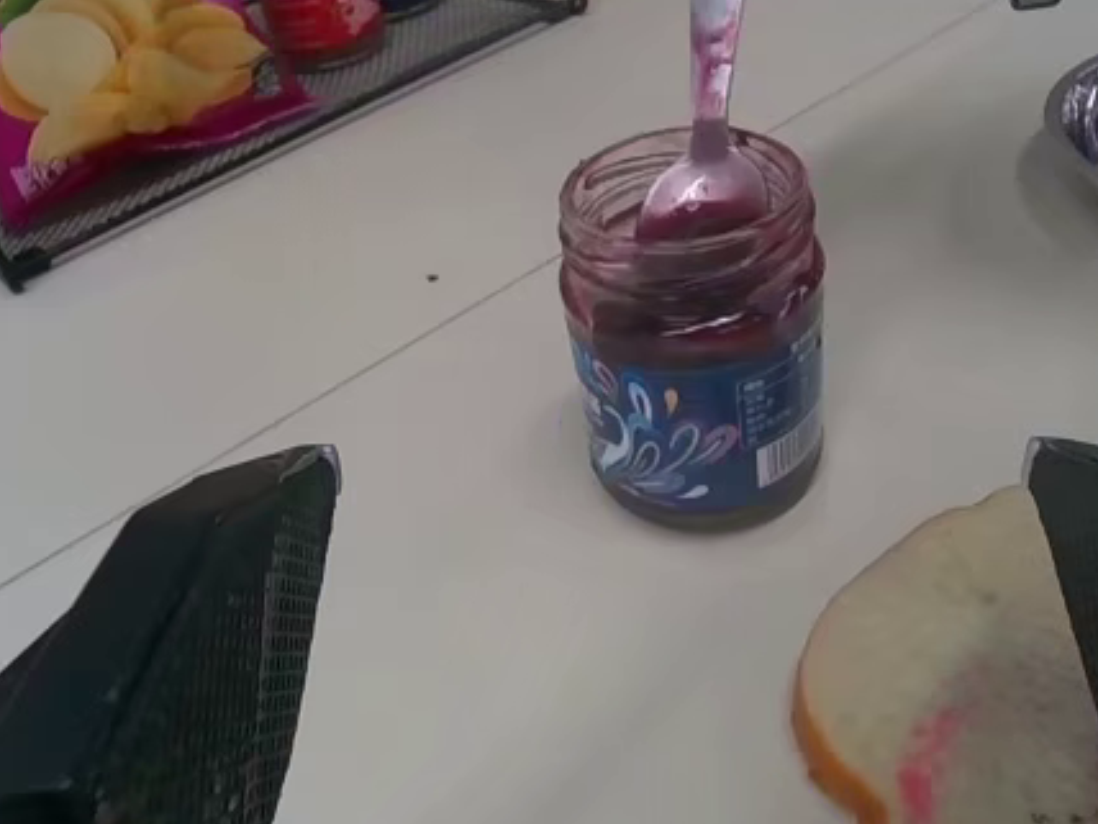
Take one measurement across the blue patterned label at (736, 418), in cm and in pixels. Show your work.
Physical span ≈ 5.3 cm
Edges: (591, 433), (818, 411)
Span in the image = √((818 - 591)² + (433 - 411)²) = 228 px
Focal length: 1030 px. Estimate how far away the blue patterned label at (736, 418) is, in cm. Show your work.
Distance from the camera = focal length · physical span / span in the image = 1030 · 5.3 / 228 = 23.9 cm
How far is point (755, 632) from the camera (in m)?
0.227
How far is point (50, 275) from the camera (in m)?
0.392
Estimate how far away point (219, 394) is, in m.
0.321
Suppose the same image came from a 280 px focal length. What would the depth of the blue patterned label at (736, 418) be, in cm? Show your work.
Distance from the camera = focal length · physical span / span in the image = 280 · 5.3 / 228 = 6.5 cm
